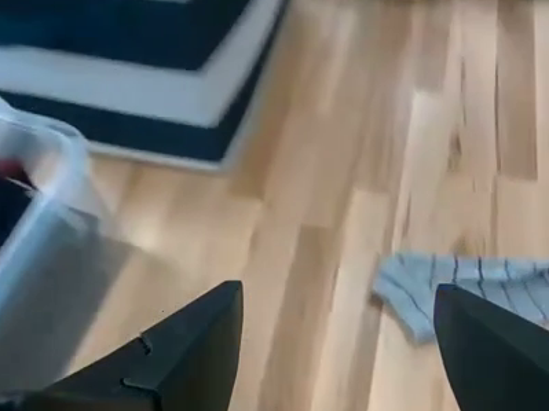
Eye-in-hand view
Distance of the cloth at <541, 289> from the lens?
(A) 82.9 centimeters
(B) 39.8 centimeters
(C) 19.1 centimeters
(D) 9.2 centimeters
(B)
Should you shift left or right to be lined up with the cloth at <541, 289>?
(A) left
(B) right
(B)
